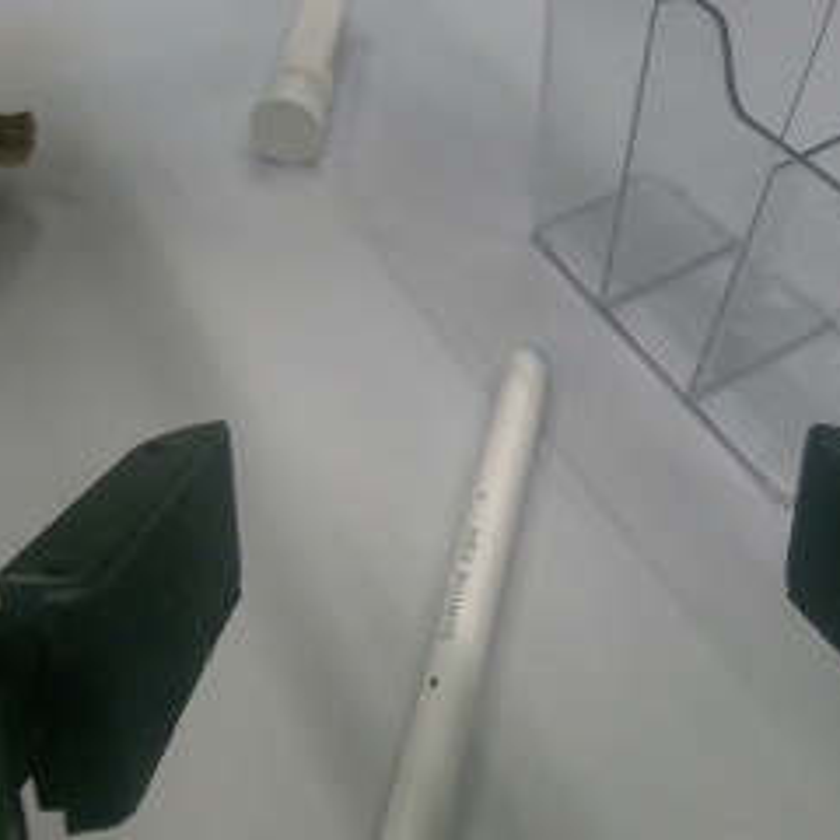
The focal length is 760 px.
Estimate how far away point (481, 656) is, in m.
0.171
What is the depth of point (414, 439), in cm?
21.4
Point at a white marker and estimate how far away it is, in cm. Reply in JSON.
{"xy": [288, 120], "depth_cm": 27.3}
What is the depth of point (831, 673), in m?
0.173
